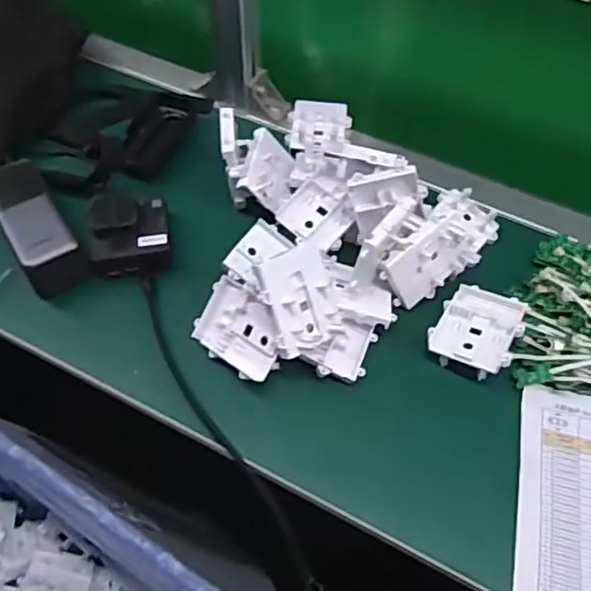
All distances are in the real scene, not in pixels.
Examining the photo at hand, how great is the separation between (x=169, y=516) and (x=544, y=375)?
25.61 inches

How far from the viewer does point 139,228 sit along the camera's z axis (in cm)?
56.7

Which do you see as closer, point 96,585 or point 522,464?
point 522,464

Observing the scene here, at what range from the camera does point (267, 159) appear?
1.983 ft

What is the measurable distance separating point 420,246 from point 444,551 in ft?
0.808

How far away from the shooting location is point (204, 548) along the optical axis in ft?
3.166

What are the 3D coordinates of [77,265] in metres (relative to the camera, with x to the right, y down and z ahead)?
(-0.197, -0.027, 0.556)

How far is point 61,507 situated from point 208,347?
0.259 meters

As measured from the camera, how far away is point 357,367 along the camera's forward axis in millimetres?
516

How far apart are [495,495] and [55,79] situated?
0.601 m

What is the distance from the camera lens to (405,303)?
1.825ft

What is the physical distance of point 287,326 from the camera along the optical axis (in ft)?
1.599

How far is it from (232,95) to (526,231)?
0.342 m

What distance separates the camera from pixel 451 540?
1.551ft

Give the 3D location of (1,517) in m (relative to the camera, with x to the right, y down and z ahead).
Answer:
(-0.396, 0.298, 0.827)

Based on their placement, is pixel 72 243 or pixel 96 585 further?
pixel 96 585

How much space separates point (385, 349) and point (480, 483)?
0.132m

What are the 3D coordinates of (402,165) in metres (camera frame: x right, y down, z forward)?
(0.092, -0.112, 0.526)

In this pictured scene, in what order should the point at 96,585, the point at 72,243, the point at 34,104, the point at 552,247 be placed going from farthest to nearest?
the point at 96,585, the point at 34,104, the point at 552,247, the point at 72,243

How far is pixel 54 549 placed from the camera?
823mm

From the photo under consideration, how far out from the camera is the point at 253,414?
512 millimetres

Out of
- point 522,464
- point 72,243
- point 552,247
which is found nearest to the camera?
point 522,464

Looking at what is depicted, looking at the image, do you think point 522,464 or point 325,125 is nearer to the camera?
point 522,464
